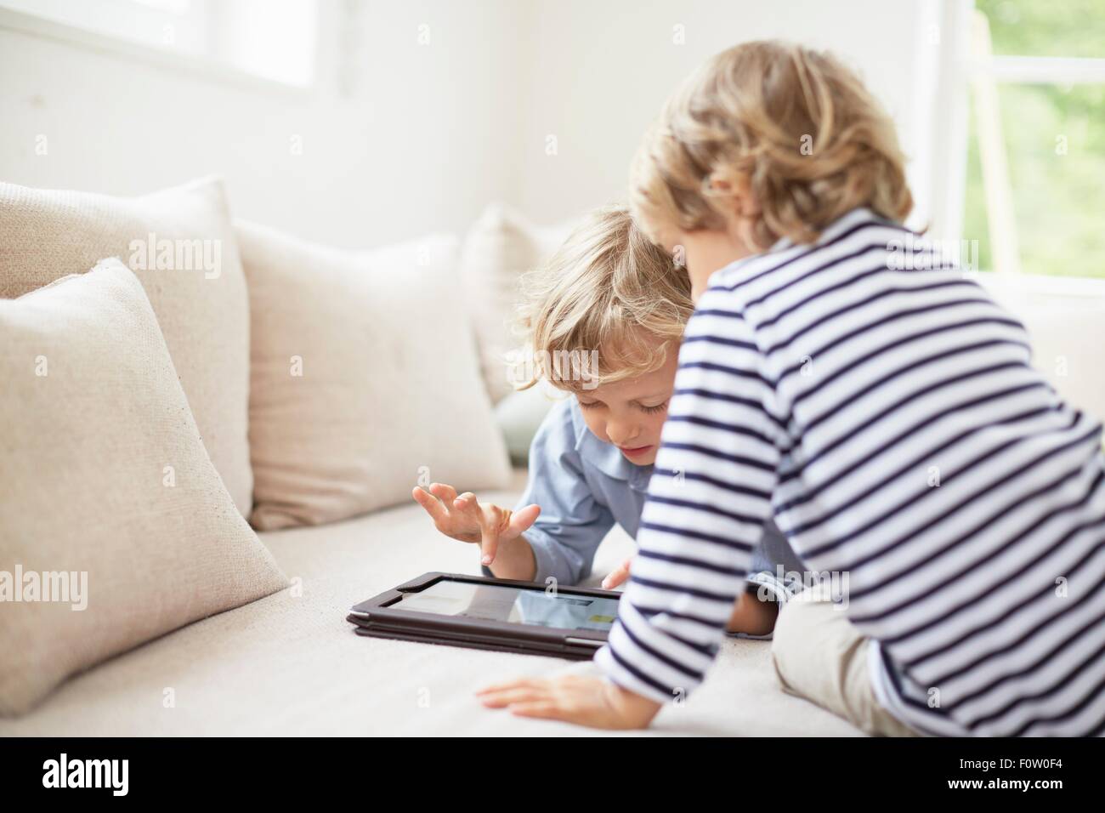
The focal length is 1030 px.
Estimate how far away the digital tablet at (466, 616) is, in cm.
99.2
